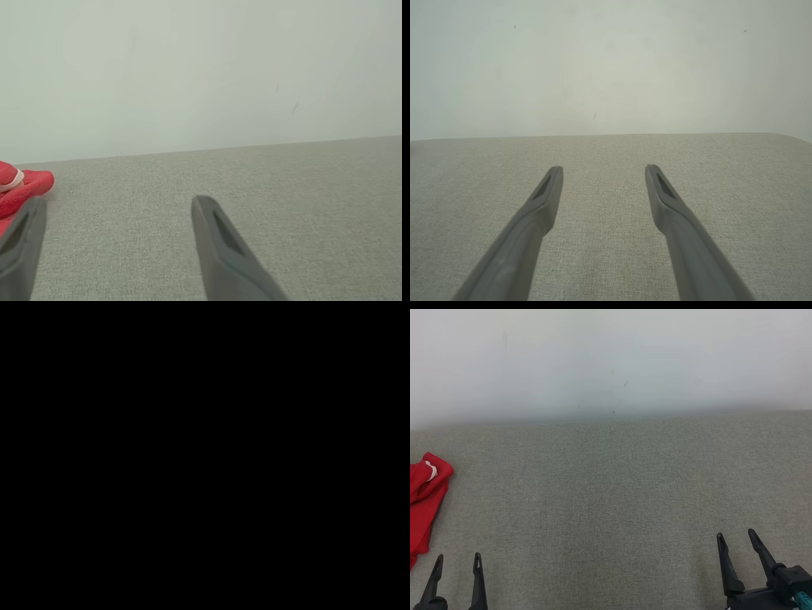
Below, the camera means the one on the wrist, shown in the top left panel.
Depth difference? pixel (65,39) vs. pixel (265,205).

22.0 cm

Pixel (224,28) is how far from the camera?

62.5 cm

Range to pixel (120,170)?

43.4 cm

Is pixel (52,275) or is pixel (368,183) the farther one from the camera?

pixel (368,183)

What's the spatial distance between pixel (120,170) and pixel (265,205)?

17.6 cm

